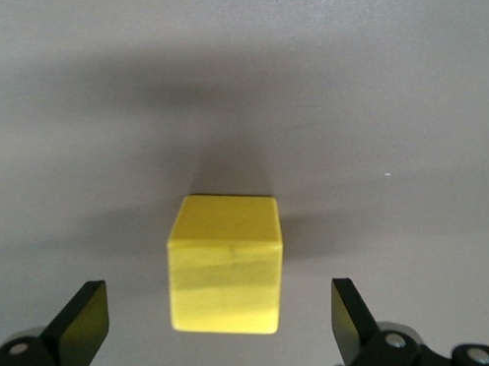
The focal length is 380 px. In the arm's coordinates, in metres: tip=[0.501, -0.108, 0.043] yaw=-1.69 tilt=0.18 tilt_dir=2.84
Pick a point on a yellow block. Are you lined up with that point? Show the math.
Yellow block: at (224, 263)
Spot straight below the gripper: (220, 280)
Offset right in the picture ≈ 0.001 m
Offset up in the picture ≈ 0.008 m
Picture right, in the arm's axes = (cos(yaw), sin(yaw)) = (cos(-1.69), sin(-1.69)) = (-0.119, -0.993)
Picture up, in the arm's axes = (-sin(yaw), cos(yaw)) = (0.993, -0.119)
Move = offset right · picture right + offset up · picture up = 0.001 · (-0.119, -0.993) + 0.008 · (0.993, -0.119) = (0.008, -0.002) m
New position = tip + move = (0.501, -0.108) + (0.008, -0.002) = (0.509, -0.110) m
Distance to move = √(0.008² + (-0.002)²) = 0.008 m
Lined up (within 0.02 m)? 0.008 < 0.02, so yes
